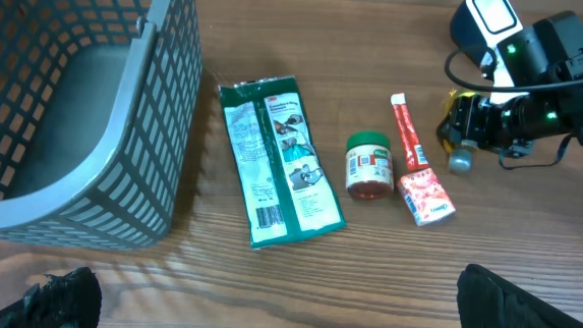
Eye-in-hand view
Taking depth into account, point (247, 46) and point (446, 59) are 38.9cm apart.
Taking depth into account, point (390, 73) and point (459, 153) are 20.3cm apart.
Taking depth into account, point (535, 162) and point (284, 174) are 42.1cm apart.
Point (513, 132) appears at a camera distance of 41.6cm.
